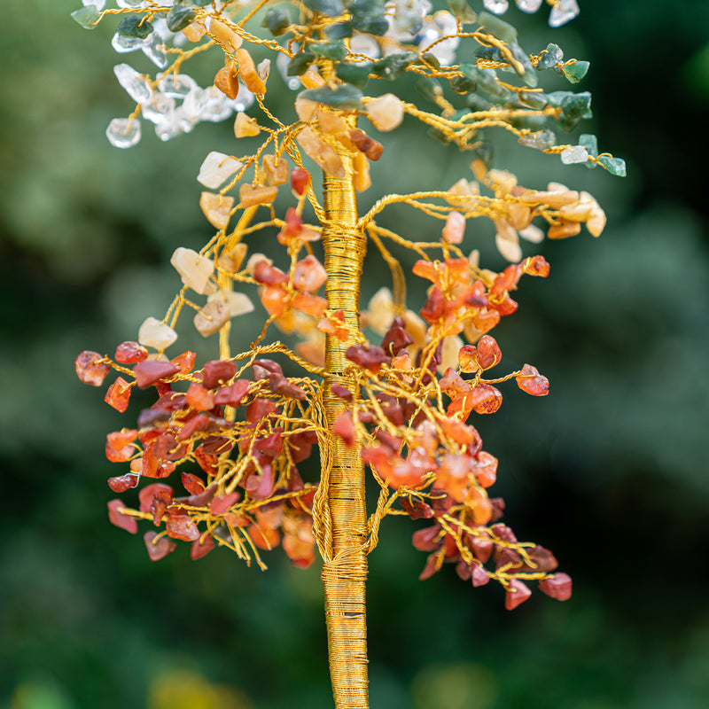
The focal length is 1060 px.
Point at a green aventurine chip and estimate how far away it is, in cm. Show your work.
Position in the image: (335, 96)
Edge pixels: (298, 94), (361, 97)
Span in the image = sqrt((361 - 298)**2 + (97 - 94)**2) = 63 px
Actual span ~ 1.1 cm
Depth = focal length * actual span / span in the image = 1060 * 1.1 / 63 = 18.5 cm
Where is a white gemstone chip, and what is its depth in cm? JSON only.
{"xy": [217, 169], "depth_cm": 21.1}
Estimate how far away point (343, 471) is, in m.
0.213
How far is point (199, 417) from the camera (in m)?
0.198
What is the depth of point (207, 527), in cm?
22.6
